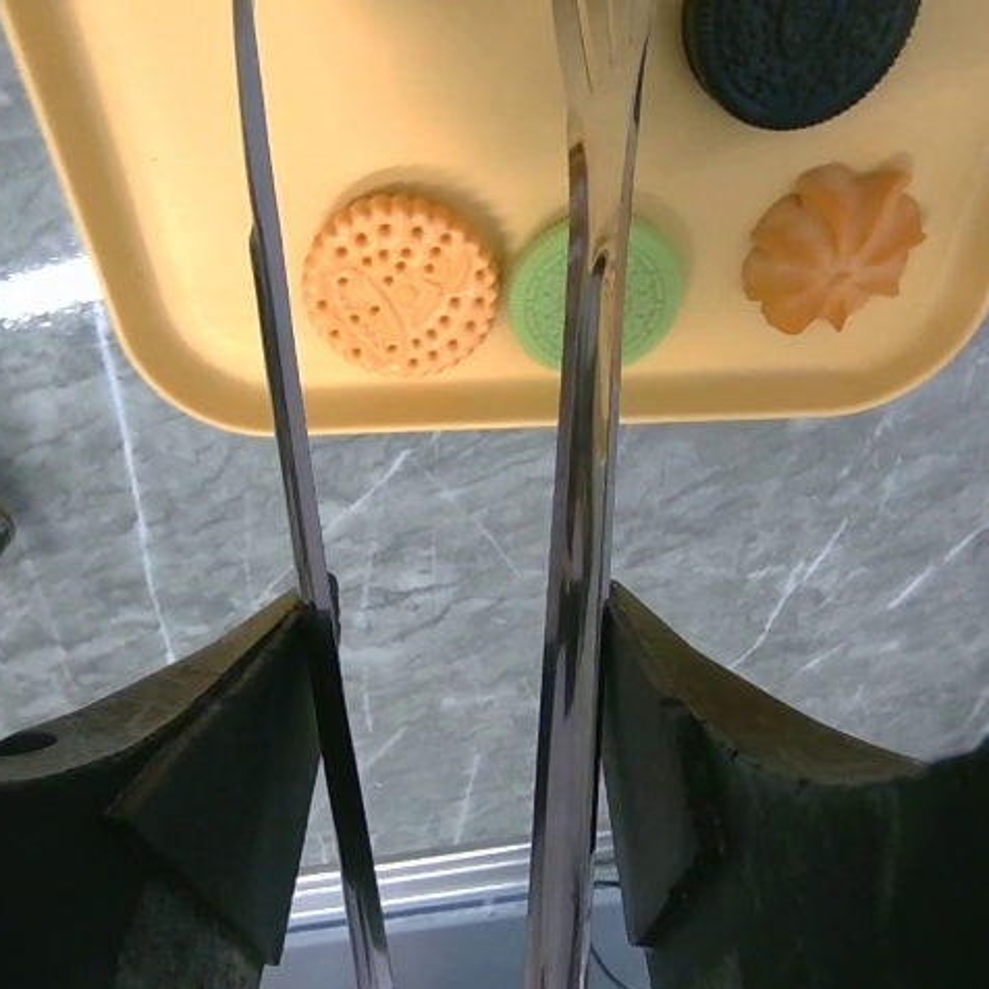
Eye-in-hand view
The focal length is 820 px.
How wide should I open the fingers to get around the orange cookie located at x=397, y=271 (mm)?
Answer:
47
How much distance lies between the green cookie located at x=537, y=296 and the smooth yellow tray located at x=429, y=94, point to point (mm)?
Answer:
52
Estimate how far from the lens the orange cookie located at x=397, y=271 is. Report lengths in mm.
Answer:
195
